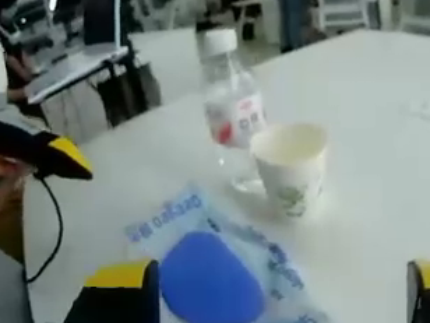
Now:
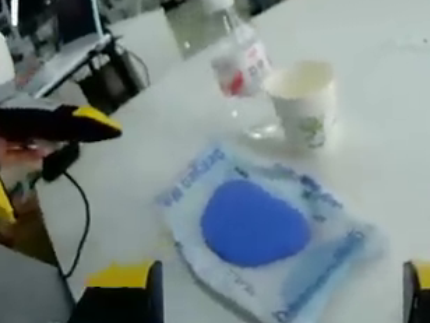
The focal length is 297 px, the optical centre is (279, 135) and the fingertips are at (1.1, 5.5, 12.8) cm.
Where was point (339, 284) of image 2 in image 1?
out of view
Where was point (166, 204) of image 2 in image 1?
[134, 239]
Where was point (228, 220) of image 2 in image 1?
[187, 271]
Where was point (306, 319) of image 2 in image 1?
out of view
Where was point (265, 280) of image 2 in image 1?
out of view
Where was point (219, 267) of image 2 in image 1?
[165, 318]
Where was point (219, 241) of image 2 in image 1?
[173, 291]
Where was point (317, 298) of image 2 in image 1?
out of view
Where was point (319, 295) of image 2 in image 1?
out of view
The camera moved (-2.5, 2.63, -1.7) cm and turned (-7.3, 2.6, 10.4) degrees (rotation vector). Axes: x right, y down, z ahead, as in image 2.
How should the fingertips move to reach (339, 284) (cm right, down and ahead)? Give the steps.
In image 1: out of view, so can't triangulate
Depth: about 19.3 cm
Right of the camera: about 4.3 cm
Down from the camera: about 10.8 cm
From the fingertips = (right, down, depth) - fingertips = (4.3, 10.8, 19.3) - (1.1, 5.5, 12.8) = (3.2, 5.3, 6.5) cm
Would the fingertips close on that exact spot? no
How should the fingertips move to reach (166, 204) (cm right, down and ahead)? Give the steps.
In image 1: (134, 239)
Lens distortion: too large to triangulate
Depth: about 29.2 cm
Right of the camera: about -12.0 cm
Down from the camera: about 7.3 cm
From the fingertips = (right, down, depth) - fingertips = (-12.0, 7.3, 29.2) - (1.1, 5.5, 12.8) = (-13.1, 1.8, 16.4) cm
Would the fingertips close on that exact spot? no
